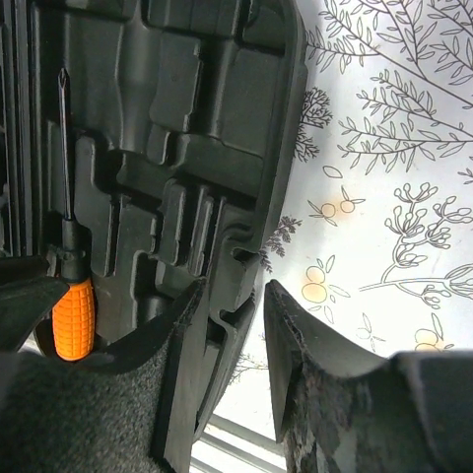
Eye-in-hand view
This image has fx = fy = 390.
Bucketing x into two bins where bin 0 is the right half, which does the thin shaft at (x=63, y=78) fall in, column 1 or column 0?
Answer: Column 1.
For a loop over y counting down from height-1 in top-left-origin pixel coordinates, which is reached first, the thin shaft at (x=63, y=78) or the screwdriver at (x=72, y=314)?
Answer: The screwdriver.
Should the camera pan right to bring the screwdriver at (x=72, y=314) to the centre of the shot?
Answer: No.
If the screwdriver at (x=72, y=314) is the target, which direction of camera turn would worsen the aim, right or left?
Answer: Right.
